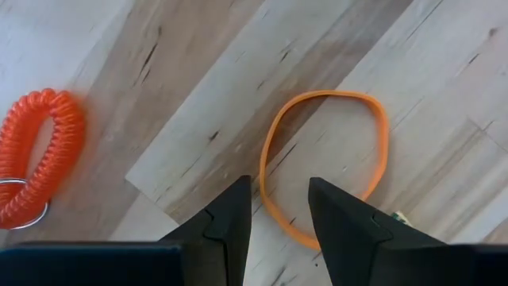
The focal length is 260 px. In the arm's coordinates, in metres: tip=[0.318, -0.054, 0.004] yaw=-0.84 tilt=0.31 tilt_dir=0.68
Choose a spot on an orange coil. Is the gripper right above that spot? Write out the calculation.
Orange coil: pixel (36, 155)
Where the gripper would land: (279, 190)
Offset right in the image ≈ -0.105 m
Offset up in the image ≈ 0.015 m
Image right, in the arm's axes = (cos(yaw), sin(yaw)) = (cos(-0.84), sin(-0.84)) = (0.667, -0.745)
Image up, in the arm's axes = (-sin(yaw), cos(yaw)) = (0.745, 0.667)
Move = offset right · image right + offset up · image up = -0.105 · (0.667, -0.745) + 0.015 · (0.745, 0.667) = (-0.059, 0.088) m
New position = tip + move = (0.318, -0.054) + (-0.059, 0.088) = (0.259, 0.034) m
Length of the move = √((-0.059)² + 0.088²) = 0.106 m
Lined up (within 0.02 m)? 0.106 ≥ 0.02, so no
